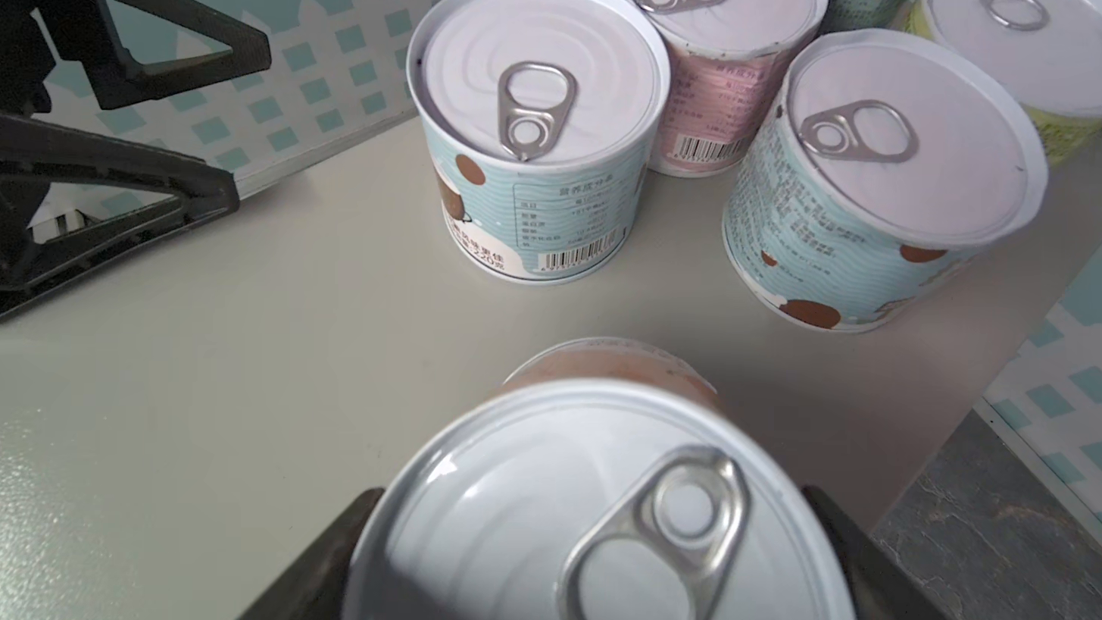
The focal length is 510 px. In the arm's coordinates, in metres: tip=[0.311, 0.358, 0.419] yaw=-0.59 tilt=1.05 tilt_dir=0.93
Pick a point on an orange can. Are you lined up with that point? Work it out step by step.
Orange can: at (586, 549)
Going straight down, the gripper lands at: (586, 525)
Gap right in the picture ≈ -0.002 m
Gap up in the picture ≈ -0.005 m
Picture right, in the arm's axes = (cos(yaw), sin(yaw)) = (cos(-0.59), sin(-0.59)) = (0.831, -0.556)
Picture up, in the arm's axes = (-sin(yaw), cos(yaw)) = (0.556, 0.831)
Move = gap right × picture right + gap up × picture up = -0.002 × (0.831, -0.556) + (-0.005) × (0.556, 0.831) = (-0.004, -0.003) m
Target = tip + move = (0.311, 0.358) + (-0.004, -0.003) = (0.307, 0.355) m
Length of the move = √((-0.004)² + (-0.003)²) = 0.005 m
Lined up (within 0.02 m)? 0.005 < 0.02, so yes
